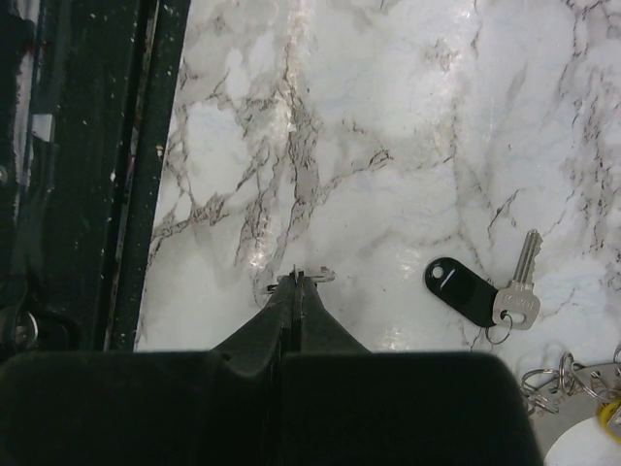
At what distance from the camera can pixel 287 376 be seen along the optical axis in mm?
41

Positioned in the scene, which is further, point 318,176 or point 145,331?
point 145,331

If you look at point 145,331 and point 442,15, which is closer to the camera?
point 442,15

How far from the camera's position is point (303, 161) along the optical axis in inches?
8.35

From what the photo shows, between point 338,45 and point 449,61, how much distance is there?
0.059 m

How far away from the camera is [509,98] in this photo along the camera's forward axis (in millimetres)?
194

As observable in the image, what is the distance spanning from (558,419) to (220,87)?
0.260m

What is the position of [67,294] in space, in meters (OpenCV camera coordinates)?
(-0.157, 0.038, 0.242)

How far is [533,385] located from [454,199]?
4.35 inches

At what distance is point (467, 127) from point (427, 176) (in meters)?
0.032

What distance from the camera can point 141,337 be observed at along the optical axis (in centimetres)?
23.7

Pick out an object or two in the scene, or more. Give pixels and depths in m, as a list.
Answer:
- black tag (463, 292): 0.203 m
- loose key (519, 289): 0.200 m

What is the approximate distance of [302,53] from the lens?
0.678ft

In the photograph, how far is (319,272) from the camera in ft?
0.711

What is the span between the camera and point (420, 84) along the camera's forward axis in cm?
20.0

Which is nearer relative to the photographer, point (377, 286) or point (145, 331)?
point (377, 286)

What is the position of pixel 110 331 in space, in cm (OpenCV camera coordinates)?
(-13.1, 6.2, 24.4)

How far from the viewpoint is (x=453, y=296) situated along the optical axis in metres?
0.204
